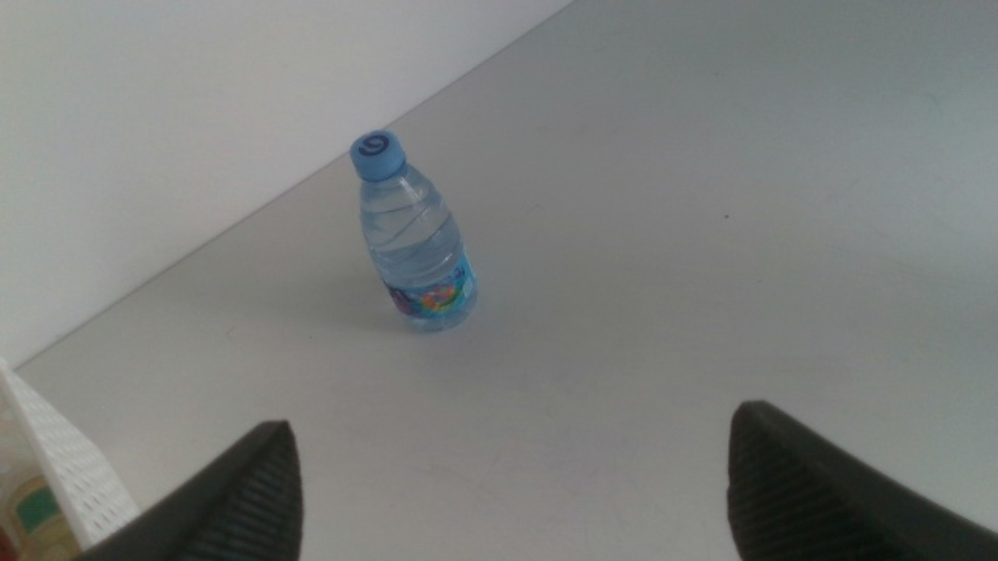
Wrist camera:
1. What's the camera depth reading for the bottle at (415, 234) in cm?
46.6 centimeters
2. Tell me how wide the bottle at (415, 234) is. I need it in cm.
6.0 centimeters
